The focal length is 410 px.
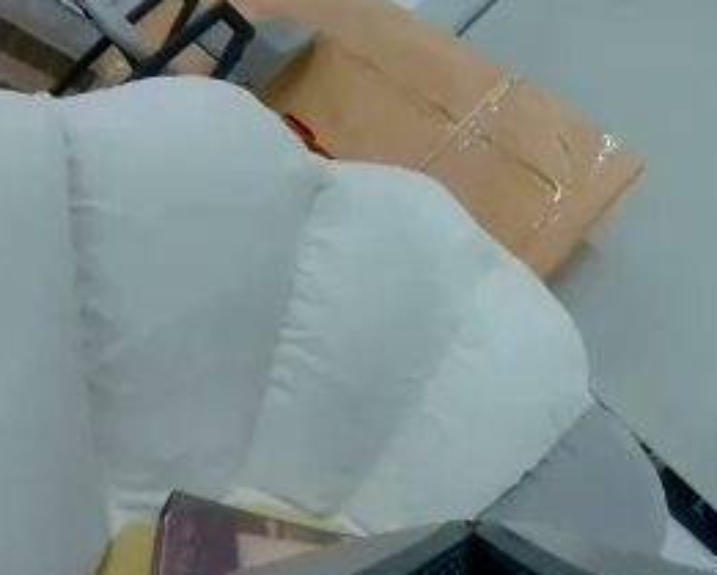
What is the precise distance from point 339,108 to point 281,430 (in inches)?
39.45

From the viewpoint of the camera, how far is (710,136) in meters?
0.903

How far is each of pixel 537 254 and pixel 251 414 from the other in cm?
71.9

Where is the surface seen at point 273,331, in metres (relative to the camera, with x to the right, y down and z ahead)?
(-0.075, 0.038, 0.371)

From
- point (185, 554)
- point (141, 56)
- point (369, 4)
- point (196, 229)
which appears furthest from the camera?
point (369, 4)

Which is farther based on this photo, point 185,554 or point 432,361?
point 432,361

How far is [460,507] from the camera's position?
40.4 centimetres

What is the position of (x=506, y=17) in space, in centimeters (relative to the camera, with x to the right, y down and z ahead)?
(46.7, -96.0, 126.8)

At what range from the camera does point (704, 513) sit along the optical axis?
827 millimetres

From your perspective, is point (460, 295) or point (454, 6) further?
point (454, 6)

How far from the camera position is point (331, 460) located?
1.286 ft

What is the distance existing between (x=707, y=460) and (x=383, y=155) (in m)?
1.205

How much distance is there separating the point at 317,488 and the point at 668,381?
99.1cm

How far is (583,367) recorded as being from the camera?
1.596 feet

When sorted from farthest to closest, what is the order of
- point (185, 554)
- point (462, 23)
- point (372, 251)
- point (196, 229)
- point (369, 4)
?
point (462, 23)
point (369, 4)
point (372, 251)
point (196, 229)
point (185, 554)

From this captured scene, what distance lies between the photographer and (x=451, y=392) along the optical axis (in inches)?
16.73

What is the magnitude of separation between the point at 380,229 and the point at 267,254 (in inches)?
4.57

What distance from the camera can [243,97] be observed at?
34.9 centimetres

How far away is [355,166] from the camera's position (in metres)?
0.436

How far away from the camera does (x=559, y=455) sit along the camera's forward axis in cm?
42.4

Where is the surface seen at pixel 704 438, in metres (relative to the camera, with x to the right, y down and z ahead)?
(0.901, 0.400, 0.804)

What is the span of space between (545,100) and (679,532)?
1274 millimetres

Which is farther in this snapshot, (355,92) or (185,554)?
(355,92)
